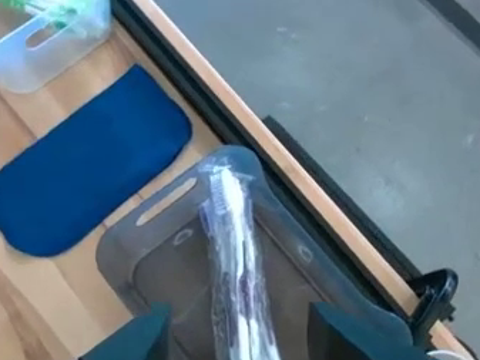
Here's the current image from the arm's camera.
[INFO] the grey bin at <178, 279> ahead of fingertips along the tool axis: 260 millimeters
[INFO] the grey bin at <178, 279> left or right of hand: left
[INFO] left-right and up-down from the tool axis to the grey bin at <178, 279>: left 33 millimeters, then down 107 millimeters
